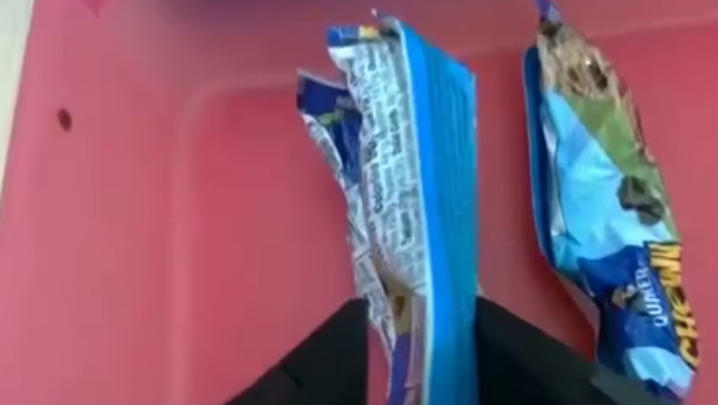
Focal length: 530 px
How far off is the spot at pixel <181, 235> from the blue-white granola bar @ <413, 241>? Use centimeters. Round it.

11 cm

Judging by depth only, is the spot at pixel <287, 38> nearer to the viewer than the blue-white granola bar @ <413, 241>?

No

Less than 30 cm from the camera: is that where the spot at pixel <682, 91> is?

Yes

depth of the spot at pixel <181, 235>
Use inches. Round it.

I'd say 7 in.

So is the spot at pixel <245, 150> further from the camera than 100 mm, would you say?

Yes

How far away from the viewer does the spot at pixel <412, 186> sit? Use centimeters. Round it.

10 cm.

